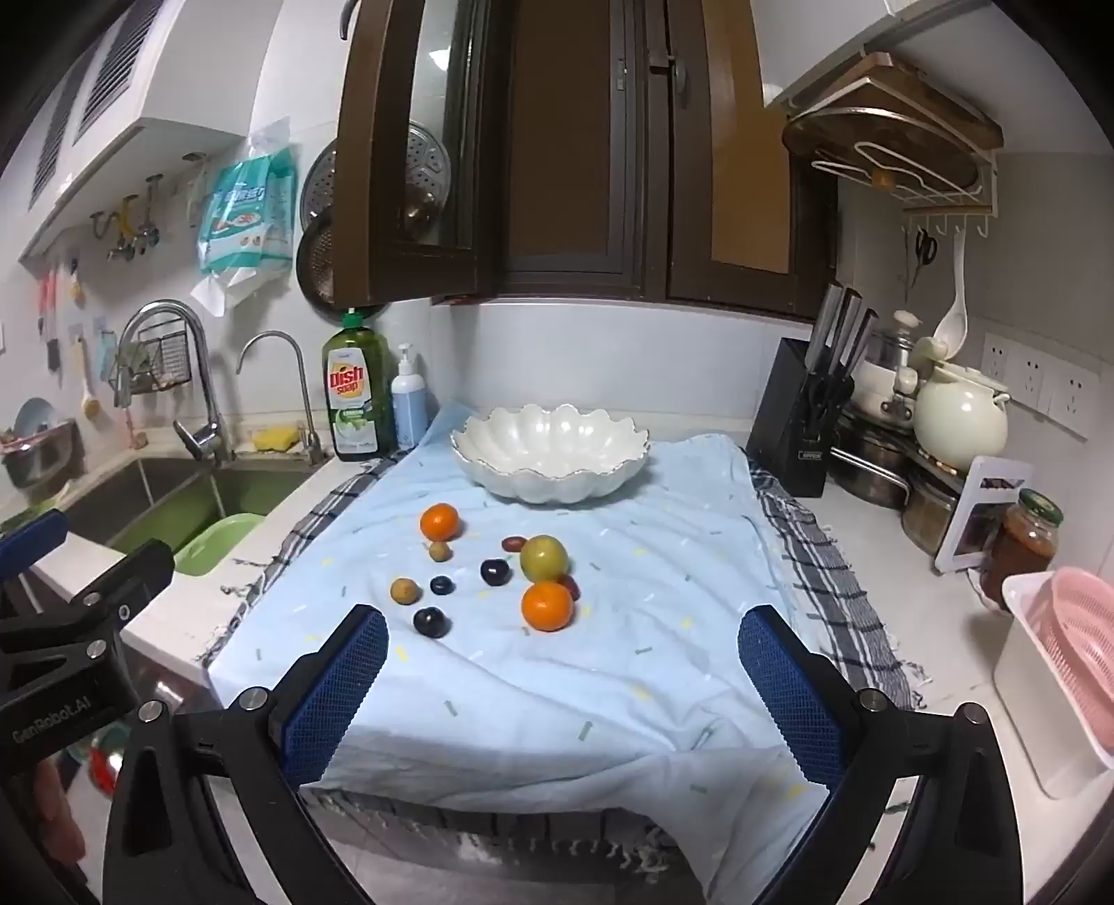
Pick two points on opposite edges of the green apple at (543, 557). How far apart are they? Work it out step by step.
Actual size ≈ 4.7 cm
Edges: (519, 560), (568, 556)
Size in the image = √((568 − 519)² + (560 − 556)²) = 49 px
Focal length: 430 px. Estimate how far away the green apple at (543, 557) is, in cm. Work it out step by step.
Distance = focal length × actual size / size in the image = 430 × 4.7 / 49 = 41.2 cm
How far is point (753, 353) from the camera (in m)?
0.687
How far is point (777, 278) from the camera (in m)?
0.679
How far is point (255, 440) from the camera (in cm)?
72.4
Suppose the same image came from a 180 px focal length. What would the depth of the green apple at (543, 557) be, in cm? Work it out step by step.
Distance = focal length × actual size / size in the image = 180 × 4.7 / 49 = 17.3 cm
